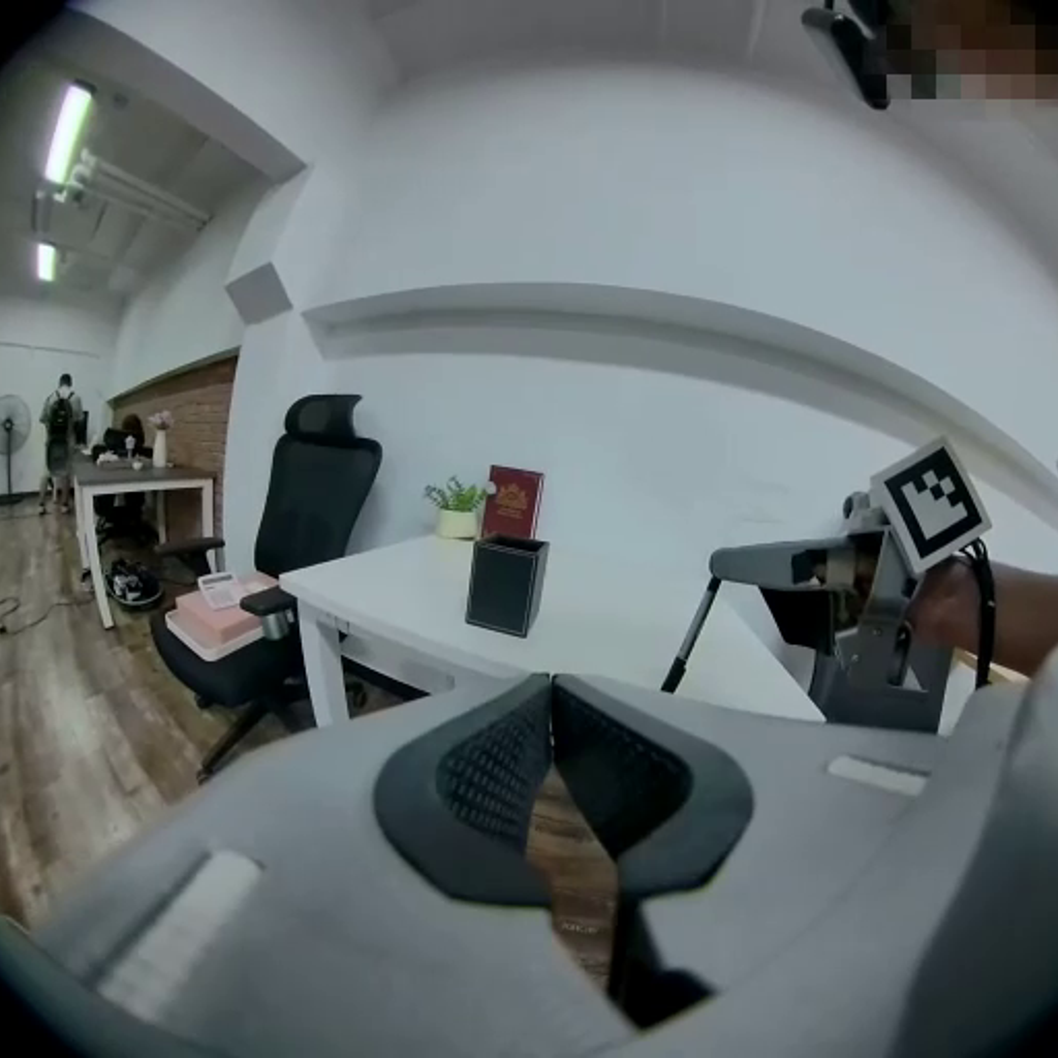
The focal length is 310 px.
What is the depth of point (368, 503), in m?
1.045
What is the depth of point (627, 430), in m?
0.867
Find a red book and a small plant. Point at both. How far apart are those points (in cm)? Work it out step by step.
Red book: at (511, 501), depth ≈ 87.5 cm
Small plant: at (451, 496), depth ≈ 89.9 cm
Difference across the image ≈ 18.4 cm
Depth difference = 89.9 - 87.5 = 2.4 cm
Total distance = sqrt(difference across the image^2 + depth difference^2) = sqrt(18.4^2 + 2.4^2) = 18.6 cm
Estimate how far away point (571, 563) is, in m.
0.823
